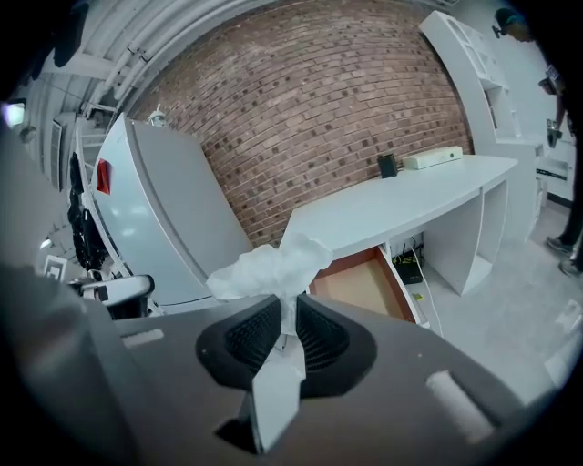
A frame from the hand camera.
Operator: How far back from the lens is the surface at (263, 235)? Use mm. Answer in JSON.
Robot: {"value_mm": 1059}
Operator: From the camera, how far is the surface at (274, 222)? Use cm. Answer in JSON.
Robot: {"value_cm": 101.2}
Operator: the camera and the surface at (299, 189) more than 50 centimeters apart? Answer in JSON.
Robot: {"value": true}
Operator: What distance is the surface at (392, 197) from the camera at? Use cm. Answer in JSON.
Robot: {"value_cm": 46.6}
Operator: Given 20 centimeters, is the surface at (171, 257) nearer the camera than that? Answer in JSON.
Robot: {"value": false}
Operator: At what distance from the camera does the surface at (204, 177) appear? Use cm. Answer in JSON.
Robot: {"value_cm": 72.6}
